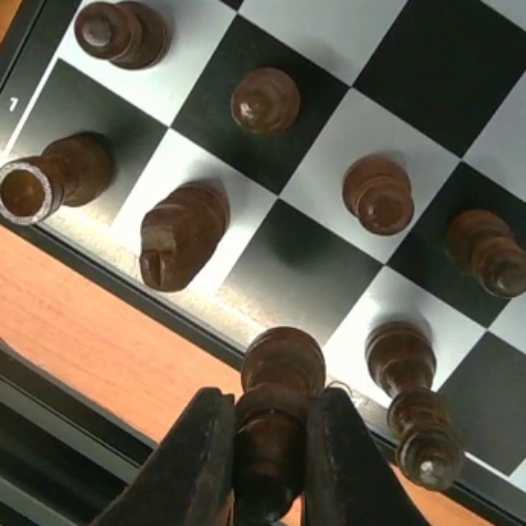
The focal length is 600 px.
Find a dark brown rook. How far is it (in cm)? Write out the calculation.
Location: (69, 174)
Edge pixels: (40, 155), (63, 205)
Span in the image = sqrt((63 - 40)**2 + (205 - 155)**2) = 55 px
Real span ~ 1.1 cm
Depth = focal length * real span / span in the image = 600 * 1.1 / 55 = 12.0 cm
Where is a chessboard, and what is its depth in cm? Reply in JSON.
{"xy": [513, 28], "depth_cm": 13.5}
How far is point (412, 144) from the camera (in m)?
0.142
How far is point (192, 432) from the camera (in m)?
0.075
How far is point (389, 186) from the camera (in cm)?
12.1
